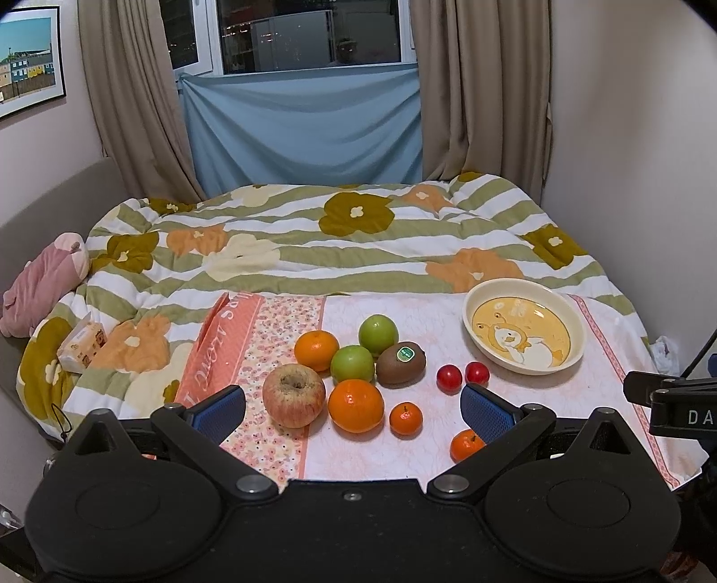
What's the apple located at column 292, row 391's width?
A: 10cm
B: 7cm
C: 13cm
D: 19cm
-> B: 7cm
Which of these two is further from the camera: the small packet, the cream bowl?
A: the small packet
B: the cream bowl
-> A: the small packet
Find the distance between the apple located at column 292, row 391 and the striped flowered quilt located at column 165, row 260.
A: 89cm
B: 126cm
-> A: 89cm
